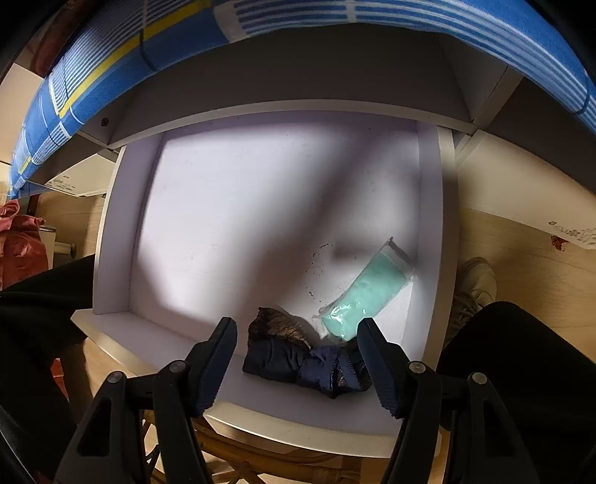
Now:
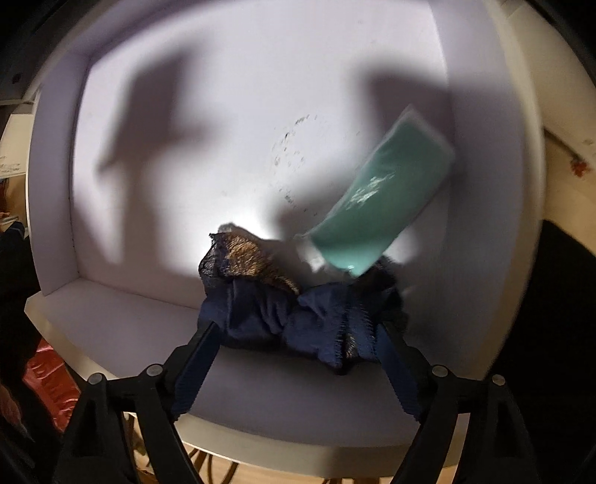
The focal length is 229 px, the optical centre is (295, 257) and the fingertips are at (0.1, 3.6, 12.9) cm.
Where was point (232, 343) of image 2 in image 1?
[266, 375]
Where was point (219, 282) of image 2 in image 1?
[262, 337]
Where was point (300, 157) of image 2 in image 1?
[320, 269]
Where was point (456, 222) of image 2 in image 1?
[411, 312]
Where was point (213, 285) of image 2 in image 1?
[257, 339]
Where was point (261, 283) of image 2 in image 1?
[288, 341]
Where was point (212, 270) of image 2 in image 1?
[257, 330]
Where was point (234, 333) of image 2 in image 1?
[269, 368]
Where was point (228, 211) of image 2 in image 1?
[270, 295]
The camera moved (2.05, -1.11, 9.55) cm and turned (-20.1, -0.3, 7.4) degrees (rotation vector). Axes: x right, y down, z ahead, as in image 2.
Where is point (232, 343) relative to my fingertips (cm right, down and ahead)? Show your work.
Match in image 1: (266, 375)
Lens distortion: too large to triangulate
Depth by eye ≈ 13.8 cm
Right of the camera ≈ -4.2 cm
Down from the camera ≈ 5.6 cm
From the fingertips = (right, down, depth) - fingertips = (-4.2, 5.6, 13.8) - (0.1, 3.6, 12.9) = (-4.3, 2.0, 0.9) cm
Would the fingertips close on that exact spot? no
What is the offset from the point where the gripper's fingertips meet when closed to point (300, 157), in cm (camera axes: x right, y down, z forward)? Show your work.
Match in image 1: (320, 269)
Lens distortion: too large to triangulate
Depth by eye ≈ 13.3 cm
Right of the camera ≈ 0.3 cm
Down from the camera ≈ -6.3 cm
From the fingertips = (right, down, depth) - fingertips = (0.3, -6.3, 13.3) - (0.1, 3.6, 12.9) = (0.2, -9.9, 0.4) cm
Would the fingertips close on that exact spot? no
